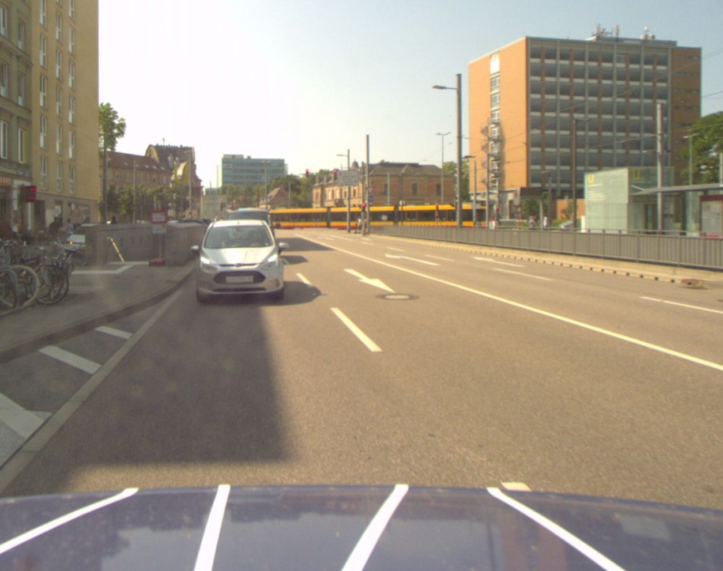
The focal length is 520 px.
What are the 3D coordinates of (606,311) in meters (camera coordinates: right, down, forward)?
(3.89, 0.36, 10.43)

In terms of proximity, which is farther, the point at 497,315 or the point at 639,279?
the point at 639,279

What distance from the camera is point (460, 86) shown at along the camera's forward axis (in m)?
28.9

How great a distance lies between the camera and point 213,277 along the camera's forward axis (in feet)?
31.2

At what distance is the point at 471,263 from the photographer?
66.6 ft

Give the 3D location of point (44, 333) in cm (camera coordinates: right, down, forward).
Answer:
(-438, 73, 653)

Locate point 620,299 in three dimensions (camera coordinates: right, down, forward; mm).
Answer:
(4818, 190, 12232)

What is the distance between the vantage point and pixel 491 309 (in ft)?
32.6

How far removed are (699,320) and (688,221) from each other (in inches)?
924

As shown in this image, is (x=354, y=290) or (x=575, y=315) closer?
(x=575, y=315)

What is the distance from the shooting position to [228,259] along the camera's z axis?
963 cm

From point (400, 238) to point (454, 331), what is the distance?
30.9m

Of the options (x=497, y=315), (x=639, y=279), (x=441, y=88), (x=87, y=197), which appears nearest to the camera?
(x=497, y=315)

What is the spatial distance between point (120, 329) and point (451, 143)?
26.5 meters

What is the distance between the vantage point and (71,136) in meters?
34.7

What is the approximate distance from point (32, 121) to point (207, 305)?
2658 cm

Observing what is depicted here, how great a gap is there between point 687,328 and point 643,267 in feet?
27.6

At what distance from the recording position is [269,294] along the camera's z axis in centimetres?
969

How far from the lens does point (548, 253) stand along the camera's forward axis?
22.7 m

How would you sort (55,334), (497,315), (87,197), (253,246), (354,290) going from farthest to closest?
1. (87,197)
2. (354,290)
3. (253,246)
4. (497,315)
5. (55,334)

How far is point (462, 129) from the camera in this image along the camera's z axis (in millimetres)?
29208

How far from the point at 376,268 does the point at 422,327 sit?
8691 mm
